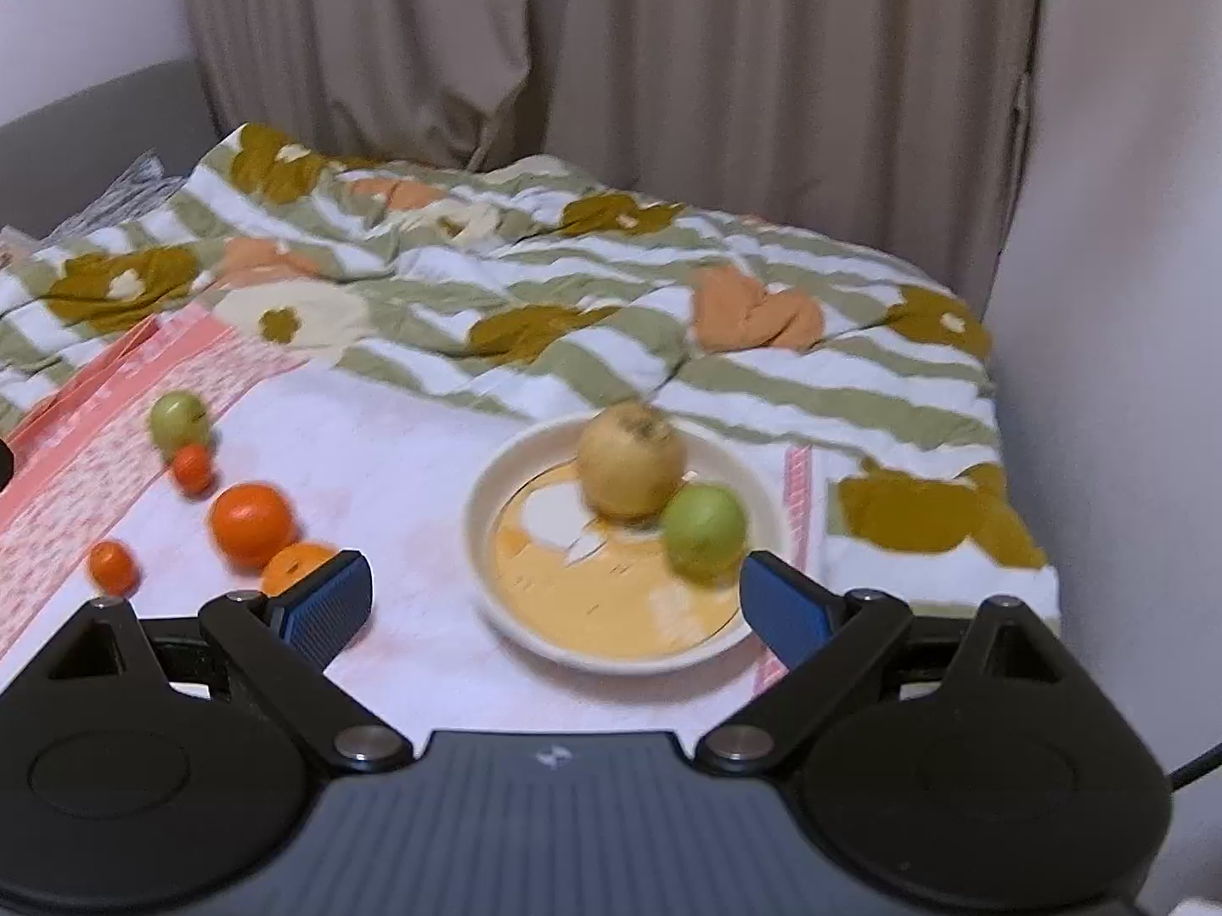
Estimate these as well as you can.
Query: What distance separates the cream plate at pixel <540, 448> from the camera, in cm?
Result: Depth: 43.0 cm.
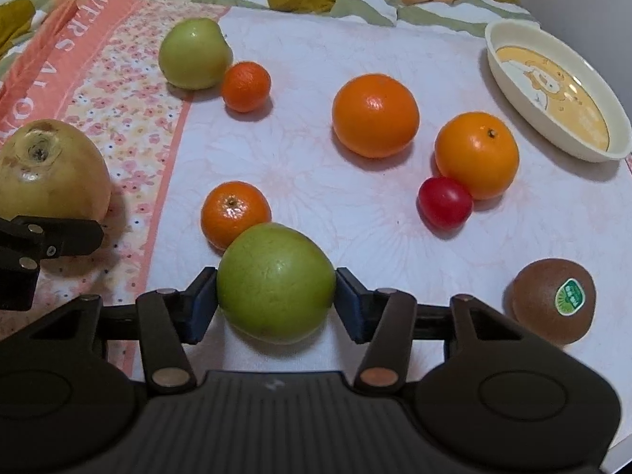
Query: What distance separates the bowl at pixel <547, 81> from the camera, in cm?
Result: Depth: 29.0 cm.
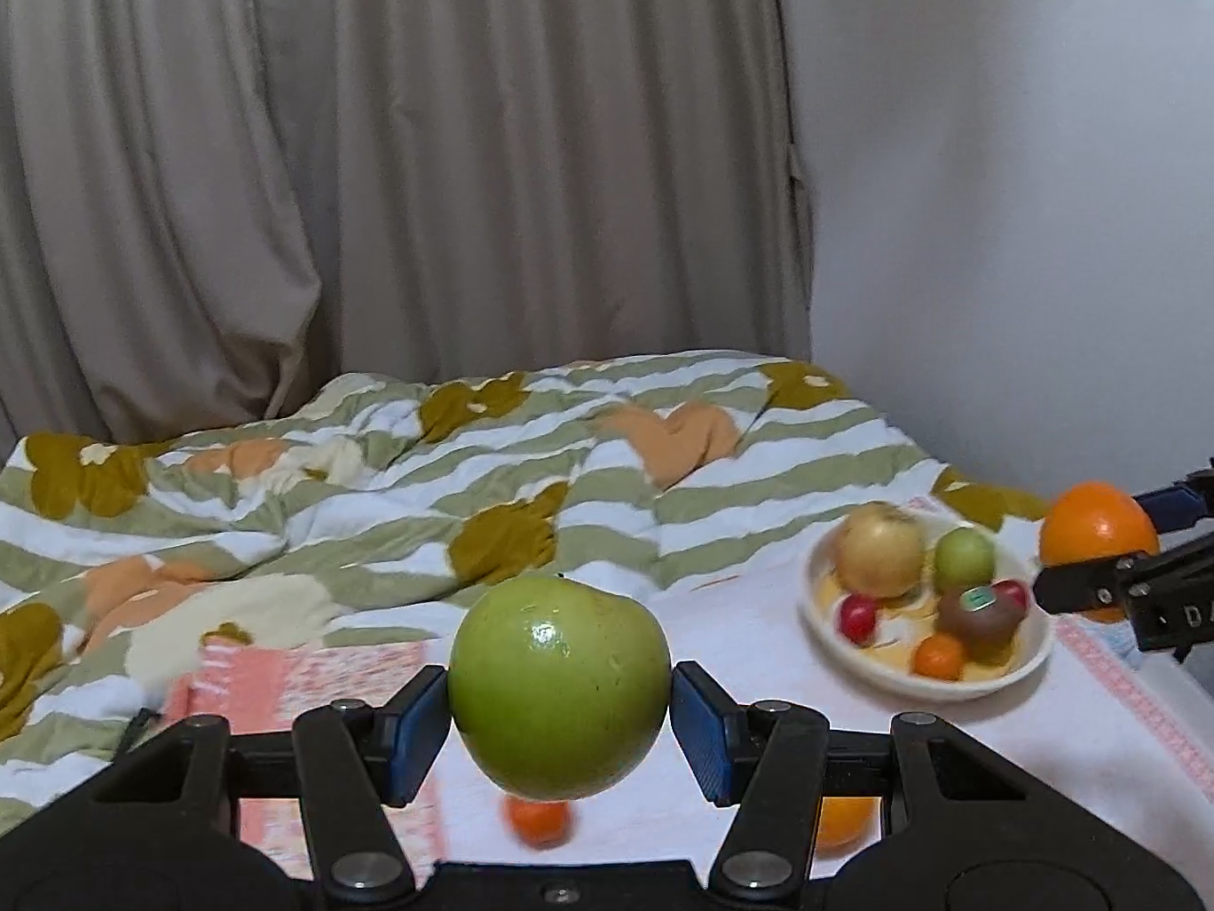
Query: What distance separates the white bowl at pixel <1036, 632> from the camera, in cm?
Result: Depth: 37.4 cm.
